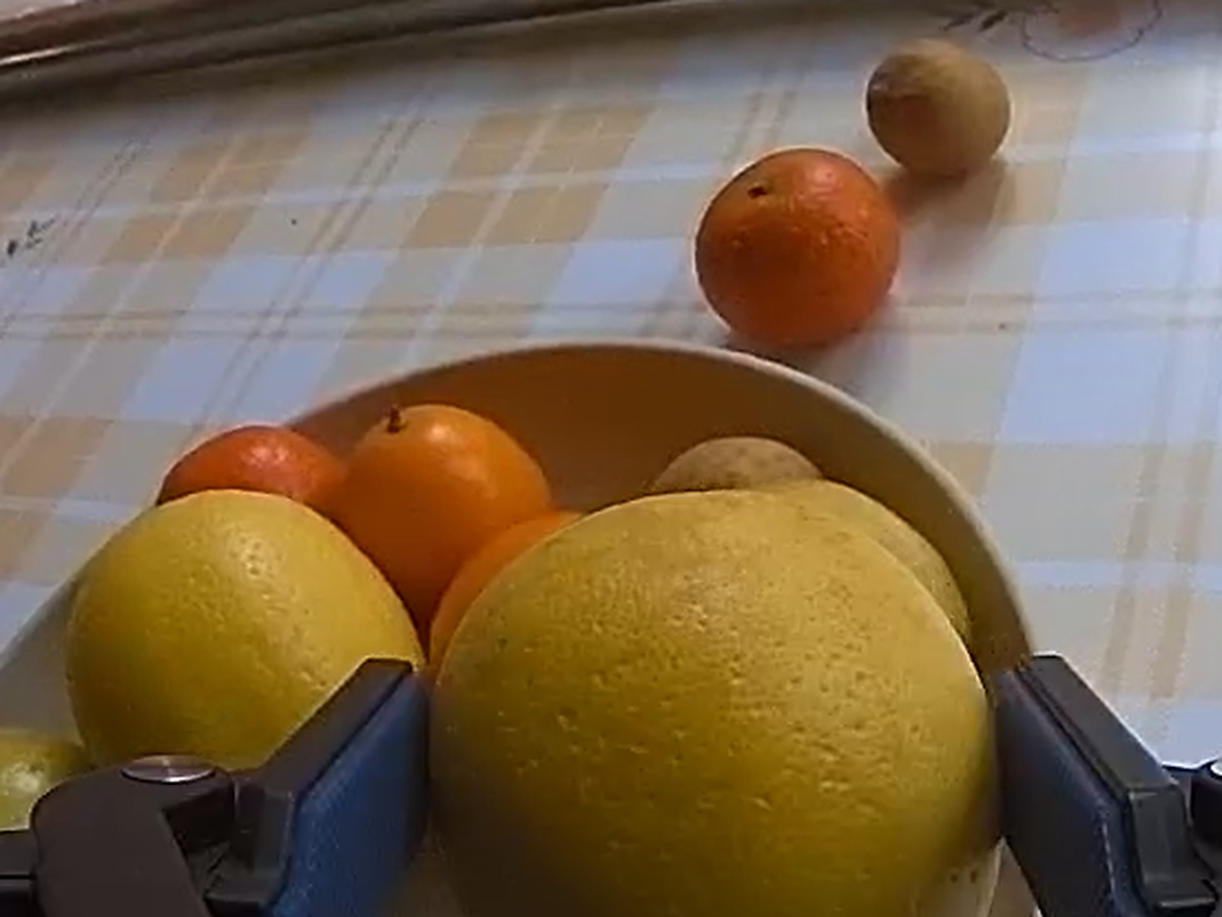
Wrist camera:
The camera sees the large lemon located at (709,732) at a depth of 0.117m.
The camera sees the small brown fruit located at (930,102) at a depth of 0.318m.
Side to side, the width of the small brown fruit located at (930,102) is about 0.029m.
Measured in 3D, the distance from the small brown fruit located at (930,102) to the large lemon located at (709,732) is 0.217m.
